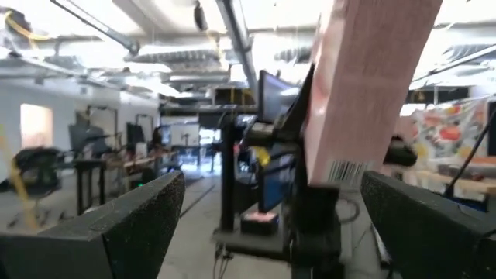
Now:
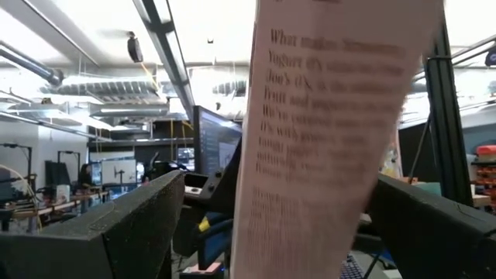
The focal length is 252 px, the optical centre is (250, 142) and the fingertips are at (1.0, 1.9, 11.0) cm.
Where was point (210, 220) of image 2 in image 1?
[272, 156]
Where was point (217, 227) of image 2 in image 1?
[278, 165]
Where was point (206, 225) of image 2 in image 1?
[267, 159]
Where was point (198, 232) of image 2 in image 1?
[259, 166]
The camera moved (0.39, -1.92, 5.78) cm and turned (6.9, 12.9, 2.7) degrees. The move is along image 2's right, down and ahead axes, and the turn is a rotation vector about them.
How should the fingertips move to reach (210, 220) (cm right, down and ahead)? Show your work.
In image 1: (272, 156)
Lens distortion: small
Corrected for the turn = (272, 156) rotated by (-6.9, -12.9, -2.7) degrees = (216, 187)
Disparity in y = 187 - 220 = -33 px
Pixels from centre = 187 - 142 = 45 px
Depth = (focal length * move down - pixels from centre * move ahead) / disparity = (252 * (-1.92) - 45 * 5.78) / (-33) = (-483.84 - 260.1) / (-33) = -743.94 / (-33) = 22.5 cm
Right of the camera = (x - centre x) * depth / focal length = (210 - 250) * 22.5 / 252 = -3.6 cm
Down from the camera = (y - centre y) * depth / focal length = (220 - 142) * 22.5 / 252 = 7.0 cm
Offset = (right, down, depth) - fingertips = (-3.6, 7.0, 22.5) - (1.0, 1.9, 11.0) = (-4.6, 5.1, 11.5) cm
Would closing now pinch that exact spot? no
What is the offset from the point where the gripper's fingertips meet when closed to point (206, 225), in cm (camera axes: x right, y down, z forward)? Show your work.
In image 1: (267, 159)
Lens distortion: small
Corrected for the turn = (267, 159) rotated by (-6.9, -12.9, -2.7) degrees = (211, 191)
Disparity in y = 191 - 225 = -34 px
Pixels from centre = 191 - 142 = 49 px
Depth = (focal length * move down - pixels from centre * move ahead) / disparity = (252 * (-1.92) - 49 * 5.78) / (-34) = (-483.84 - 283.22) / (-34) = -767.06 / (-34) = 22.6 cm
Right of the camera = (x - centre x) * depth / focal length = (206 - 250) * 22.6 / 252 = -3.9 cm
Down from the camera = (y - centre y) * depth / focal length = (225 - 142) * 22.6 / 252 = 7.4 cm
Offset = (right, down, depth) - fingertips = (-3.9, 7.4, 22.6) - (1.0, 1.9, 11.0) = (-4.9, 5.5, 11.6) cm
Would closing now pinch that exact spot? no
